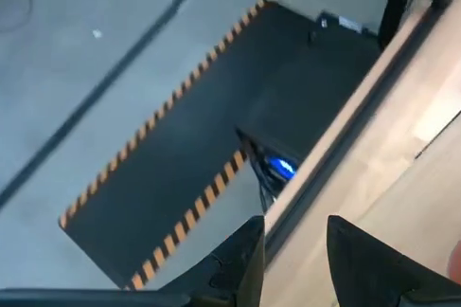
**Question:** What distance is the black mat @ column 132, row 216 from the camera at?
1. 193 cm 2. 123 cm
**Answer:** 2.

